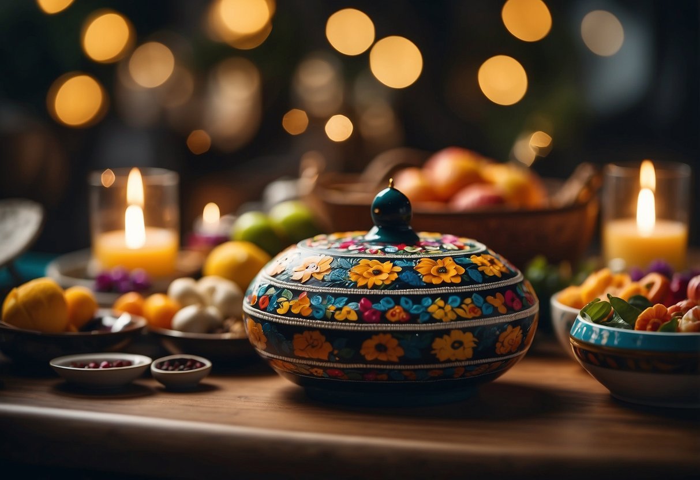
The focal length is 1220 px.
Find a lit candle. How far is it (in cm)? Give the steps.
Position in the image: (646, 232)
Endpoints: (643, 161), (647, 265)
Span in the image = sqrt((647 - 643)^2 + (265 - 161)^2) = 104 px
Real span: about 11.8 cm
Distance from the camera = focal length * real span / span in the image = 1220 * 11.8 / 104 = 138.4 cm
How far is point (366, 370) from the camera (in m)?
1.009
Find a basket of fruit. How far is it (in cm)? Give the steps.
Position in the image: (474, 201)
Endpoints: (316, 180), (595, 216)
Span in the image = sqrt((595 - 316)^2 + (216 - 180)^2) = 281 px
Real span: about 31.0 cm
Distance from the camera = focal length * real span / span in the image = 1220 * 31.0 / 281 = 134.6 cm
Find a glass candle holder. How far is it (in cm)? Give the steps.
Position in the image: (644, 213)
Endpoints: (639, 266), (651, 161)
Span in the image = sqrt((651 - 639)^2 + (266 - 161)^2) = 106 px
Real span: about 12.0 cm
Distance from the camera = focal length * real span / span in the image = 1220 * 12.0 / 106 = 138.1 cm
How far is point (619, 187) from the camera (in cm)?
140.7
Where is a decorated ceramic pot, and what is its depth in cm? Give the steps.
Position in the image: (390, 311)
Endpoints: (243, 309), (535, 313)
Span in the image = sqrt((535 - 243)^2 + (313 - 309)^2) = 292 px
Real span: about 24.4 cm
Distance from the camera = focal length * real span / span in the image = 1220 * 24.4 / 292 = 101.9 cm
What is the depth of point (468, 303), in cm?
101.3
